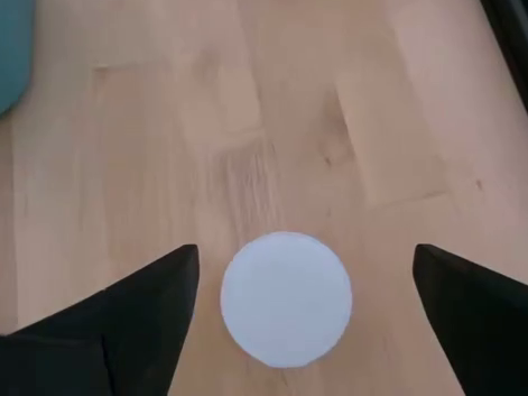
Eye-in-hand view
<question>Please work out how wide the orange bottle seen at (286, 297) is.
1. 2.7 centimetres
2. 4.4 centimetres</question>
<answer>2.</answer>
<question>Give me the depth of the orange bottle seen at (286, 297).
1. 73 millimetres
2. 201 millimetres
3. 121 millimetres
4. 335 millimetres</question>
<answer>3.</answer>
